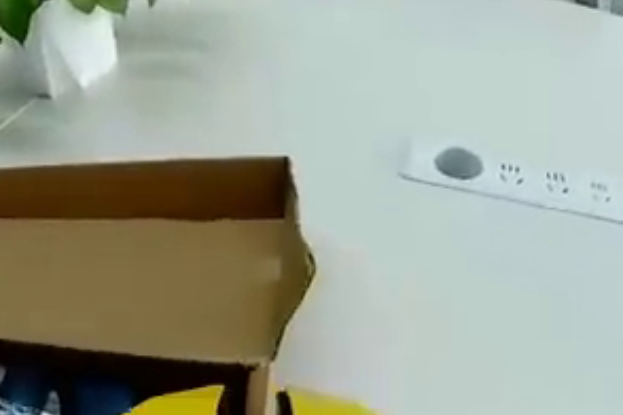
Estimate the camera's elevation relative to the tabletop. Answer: About 22.6 centimetres.
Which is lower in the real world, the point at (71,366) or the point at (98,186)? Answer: The point at (98,186).
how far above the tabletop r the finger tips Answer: About 10.1 centimetres.
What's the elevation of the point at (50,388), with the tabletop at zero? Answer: About 7.2 centimetres.
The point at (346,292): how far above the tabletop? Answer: About 0.0 centimetres.
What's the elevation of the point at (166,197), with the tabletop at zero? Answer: About 3.7 centimetres.
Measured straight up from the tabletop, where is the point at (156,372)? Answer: About 8.3 centimetres.
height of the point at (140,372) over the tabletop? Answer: About 8.1 centimetres.
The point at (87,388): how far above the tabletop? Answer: About 7.3 centimetres.
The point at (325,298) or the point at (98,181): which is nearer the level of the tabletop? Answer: The point at (325,298).
